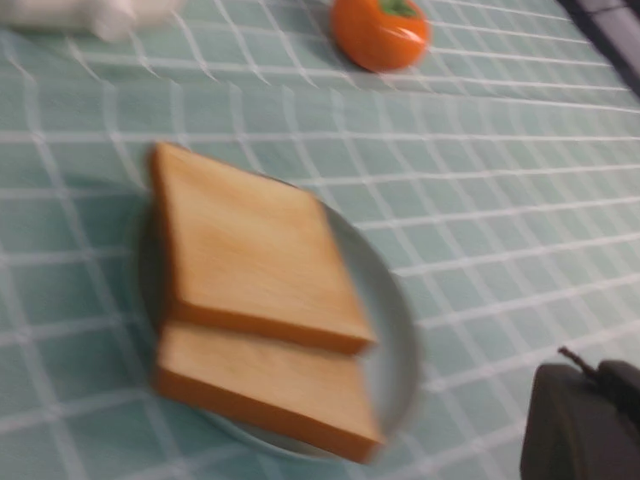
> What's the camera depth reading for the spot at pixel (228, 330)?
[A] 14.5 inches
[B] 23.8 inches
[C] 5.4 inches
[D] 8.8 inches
A
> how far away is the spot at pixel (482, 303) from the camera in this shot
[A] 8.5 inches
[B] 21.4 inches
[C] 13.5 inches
B
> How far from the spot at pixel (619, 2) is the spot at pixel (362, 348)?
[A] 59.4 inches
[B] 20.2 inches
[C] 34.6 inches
C
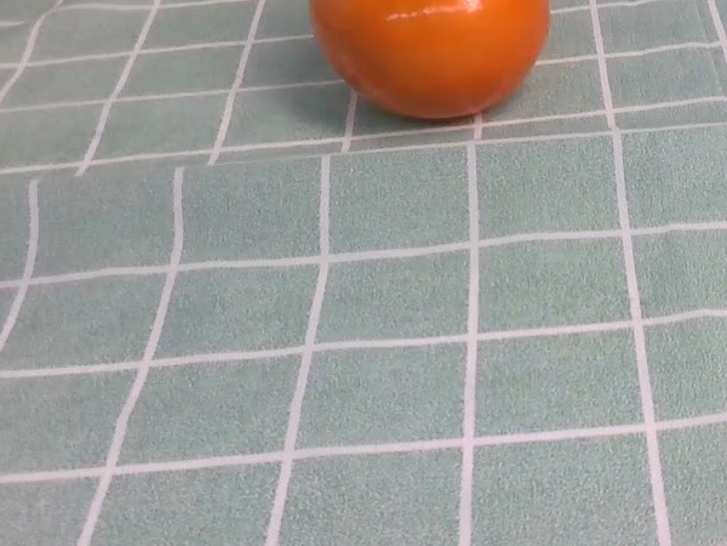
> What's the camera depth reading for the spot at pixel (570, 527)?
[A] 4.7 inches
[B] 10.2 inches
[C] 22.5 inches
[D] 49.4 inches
B
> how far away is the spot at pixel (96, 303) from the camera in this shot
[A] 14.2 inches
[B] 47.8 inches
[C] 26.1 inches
A
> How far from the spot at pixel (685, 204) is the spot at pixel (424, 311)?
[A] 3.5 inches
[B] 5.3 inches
A
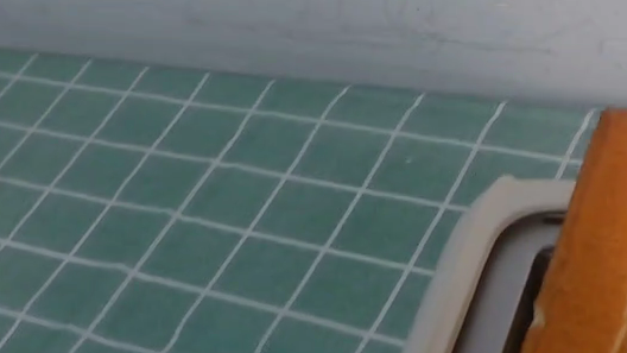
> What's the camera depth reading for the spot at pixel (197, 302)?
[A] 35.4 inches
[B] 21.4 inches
B
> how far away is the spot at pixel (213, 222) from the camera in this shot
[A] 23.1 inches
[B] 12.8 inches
A
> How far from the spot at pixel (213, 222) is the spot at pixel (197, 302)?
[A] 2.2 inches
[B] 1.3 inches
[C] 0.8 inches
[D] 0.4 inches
A
